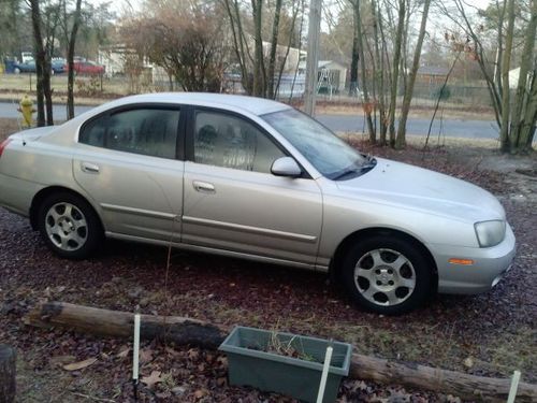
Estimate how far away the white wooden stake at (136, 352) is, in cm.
297.5
